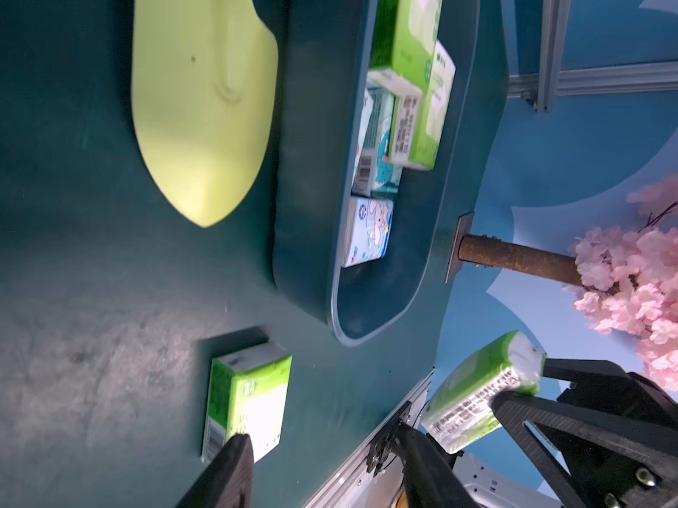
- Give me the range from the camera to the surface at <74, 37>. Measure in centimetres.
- Estimated at 10.0 cm.
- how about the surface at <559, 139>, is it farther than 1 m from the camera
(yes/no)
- no
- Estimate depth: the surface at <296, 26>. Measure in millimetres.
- Close to 164 mm.
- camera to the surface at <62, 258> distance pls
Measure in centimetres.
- That's 10.8 cm.
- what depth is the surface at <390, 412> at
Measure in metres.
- 0.557 m or so.
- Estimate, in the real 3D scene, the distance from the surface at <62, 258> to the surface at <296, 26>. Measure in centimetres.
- Somewhere around 15.6 cm.
